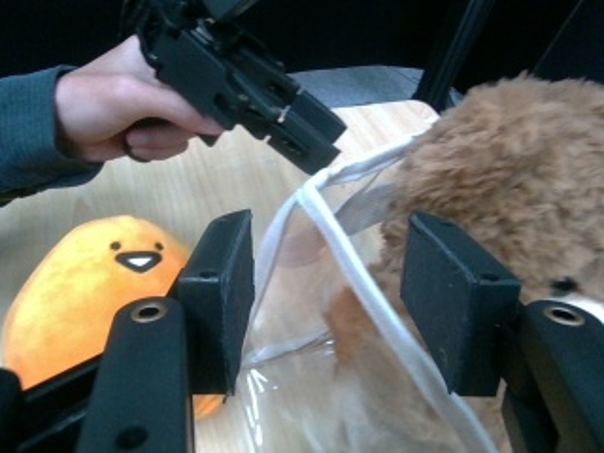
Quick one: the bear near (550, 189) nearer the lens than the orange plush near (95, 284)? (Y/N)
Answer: Y.
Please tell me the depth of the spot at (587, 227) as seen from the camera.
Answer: 145 millimetres.
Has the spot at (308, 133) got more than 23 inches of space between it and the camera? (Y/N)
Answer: N.
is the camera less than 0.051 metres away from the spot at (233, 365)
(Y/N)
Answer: N.
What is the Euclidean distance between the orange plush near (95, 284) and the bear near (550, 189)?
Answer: 229 millimetres.
